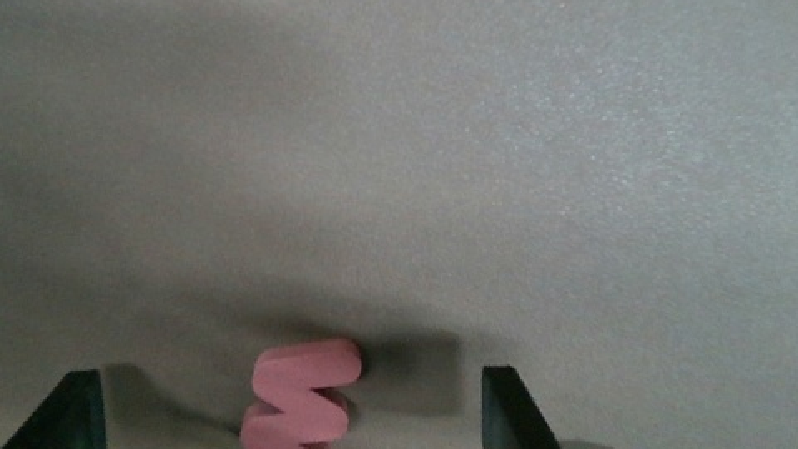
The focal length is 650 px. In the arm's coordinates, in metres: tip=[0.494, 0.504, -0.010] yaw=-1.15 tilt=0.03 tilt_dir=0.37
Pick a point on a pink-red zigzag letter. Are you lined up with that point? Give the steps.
Pink-red zigzag letter: at (301, 416)
Where the gripper would land: (293, 376)
Error right in the image ≈ 0.002 m
Error up in the image ≈ -0.003 m
Image right, in the arm's axes = (cos(yaw), sin(yaw)) = (cos(-1.15), sin(-1.15)) = (0.408, -0.913)
Image up, in the arm's axes = (-sin(yaw), cos(yaw)) = (0.913, 0.408)
Move = error right * image right + error up * image up = 0.002 * (0.408, -0.913) + (-0.003) * (0.913, 0.408) = (-0.002, -0.003) m
Goal = tip + move = (0.494, 0.504) + (-0.002, -0.003) = (0.492, 0.501) m
Length of the move = sqrt((-0.002)^2 + (-0.003)^2) = 0.004 m
Lined up (within 0.02 m)? 0.004 < 0.02, so yes
